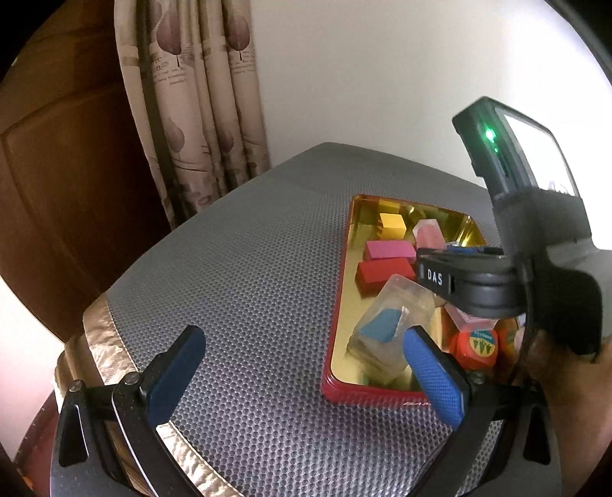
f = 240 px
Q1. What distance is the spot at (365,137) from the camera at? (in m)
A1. Around 0.579 meters.

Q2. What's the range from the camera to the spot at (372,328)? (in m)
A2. Around 0.194 meters.

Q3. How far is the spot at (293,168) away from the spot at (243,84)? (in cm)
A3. Around 40.8 centimeters.

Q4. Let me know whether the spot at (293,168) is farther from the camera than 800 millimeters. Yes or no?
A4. No.

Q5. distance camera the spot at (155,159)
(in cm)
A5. Around 47.0 centimeters.

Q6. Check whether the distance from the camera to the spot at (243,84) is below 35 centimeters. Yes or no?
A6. No.

